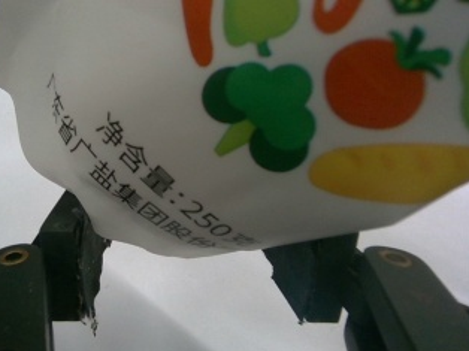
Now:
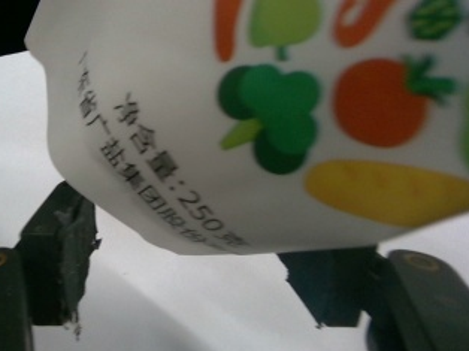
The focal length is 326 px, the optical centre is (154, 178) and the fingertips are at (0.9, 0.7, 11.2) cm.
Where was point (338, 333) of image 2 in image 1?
[318, 330]
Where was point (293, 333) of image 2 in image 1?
[277, 330]
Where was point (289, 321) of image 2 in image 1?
[272, 318]
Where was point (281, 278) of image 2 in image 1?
[266, 276]
